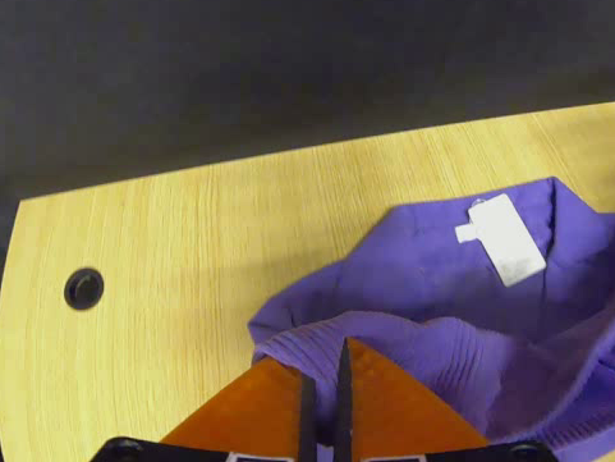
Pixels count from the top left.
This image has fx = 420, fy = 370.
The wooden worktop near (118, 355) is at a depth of 39 cm.
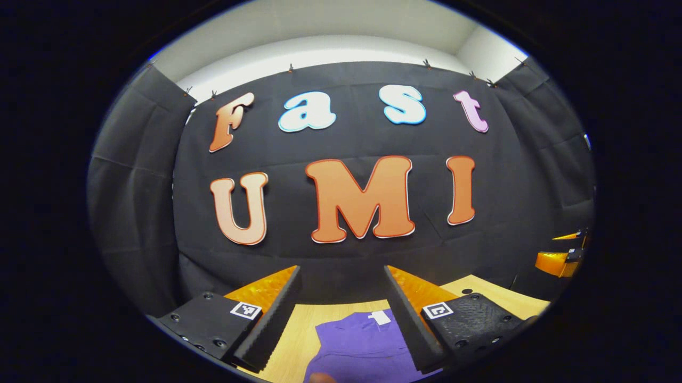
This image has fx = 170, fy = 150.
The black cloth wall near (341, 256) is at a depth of 60 cm.
